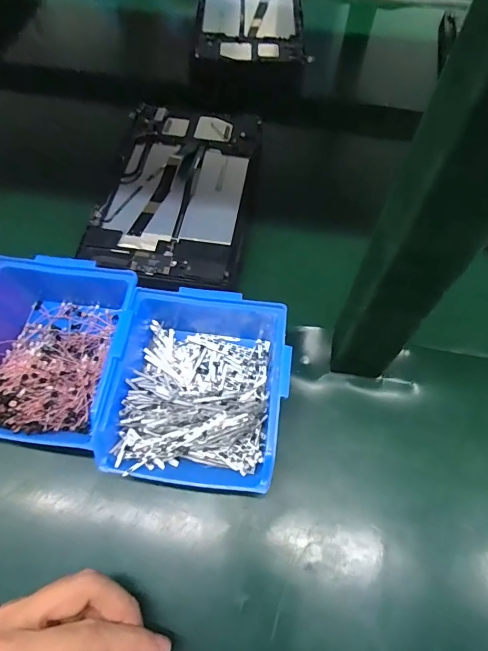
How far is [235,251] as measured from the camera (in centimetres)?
40.7

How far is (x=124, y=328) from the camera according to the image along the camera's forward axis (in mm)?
307

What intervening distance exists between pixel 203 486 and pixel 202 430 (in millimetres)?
39

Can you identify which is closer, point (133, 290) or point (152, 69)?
point (133, 290)

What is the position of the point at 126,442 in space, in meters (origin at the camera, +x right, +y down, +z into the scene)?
(-0.086, 0.086, 0.307)

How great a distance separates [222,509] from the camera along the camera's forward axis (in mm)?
309

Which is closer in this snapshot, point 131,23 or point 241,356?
point 241,356

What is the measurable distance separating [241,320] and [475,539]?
24.7 cm

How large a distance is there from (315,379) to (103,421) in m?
0.17

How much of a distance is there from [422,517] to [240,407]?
0.16 meters

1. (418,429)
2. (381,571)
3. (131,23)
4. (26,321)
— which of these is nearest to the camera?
(381,571)

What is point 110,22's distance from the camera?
1139mm

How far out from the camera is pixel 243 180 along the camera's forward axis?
45.0 centimetres

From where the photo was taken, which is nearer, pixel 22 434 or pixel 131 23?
pixel 22 434

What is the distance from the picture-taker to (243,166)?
1.511 feet

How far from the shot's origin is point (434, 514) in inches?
12.28

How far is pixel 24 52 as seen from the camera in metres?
1.00

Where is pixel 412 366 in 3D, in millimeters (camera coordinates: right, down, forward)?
(146, 36, 362)

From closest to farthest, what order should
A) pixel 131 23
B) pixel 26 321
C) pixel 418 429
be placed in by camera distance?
pixel 418 429 → pixel 26 321 → pixel 131 23

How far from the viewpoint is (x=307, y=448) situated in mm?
333

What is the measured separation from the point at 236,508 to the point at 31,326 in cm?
23.6

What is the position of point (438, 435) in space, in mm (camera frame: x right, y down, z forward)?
(155, 88, 333)

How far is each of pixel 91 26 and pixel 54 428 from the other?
3.990ft
